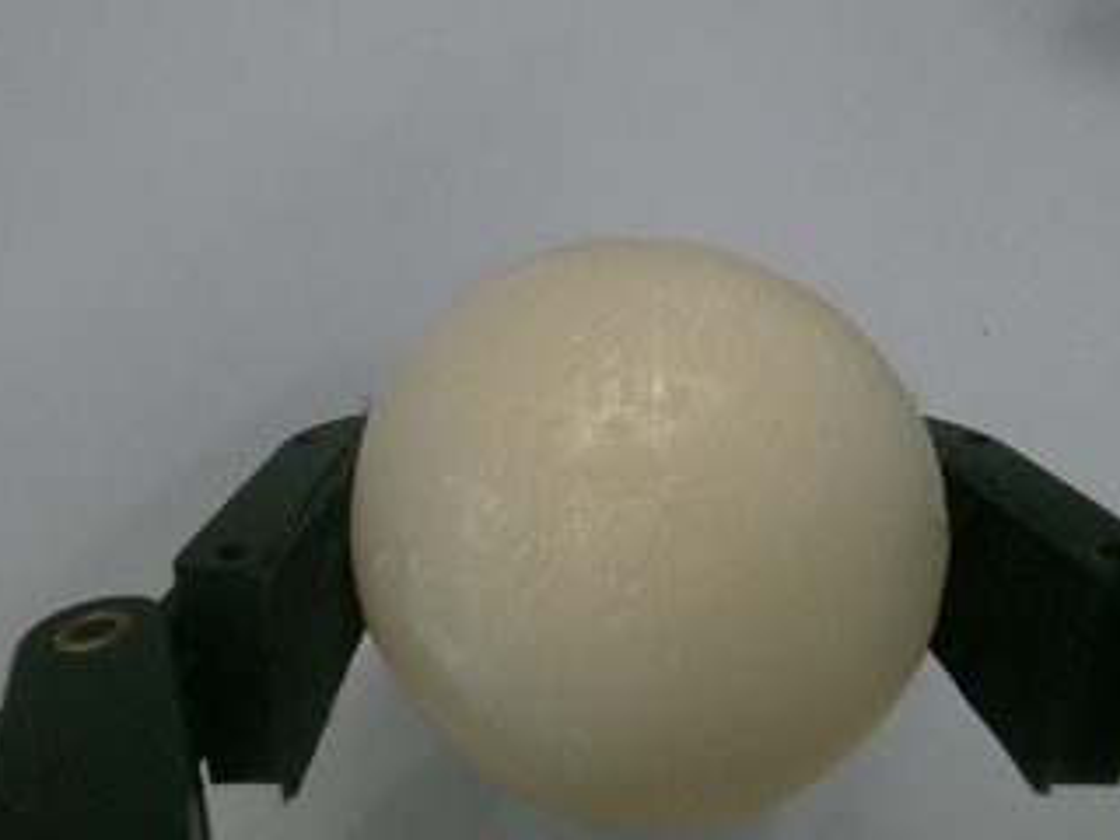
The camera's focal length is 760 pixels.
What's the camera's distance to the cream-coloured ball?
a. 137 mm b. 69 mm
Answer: b.
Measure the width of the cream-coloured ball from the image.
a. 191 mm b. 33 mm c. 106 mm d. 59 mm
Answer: d.
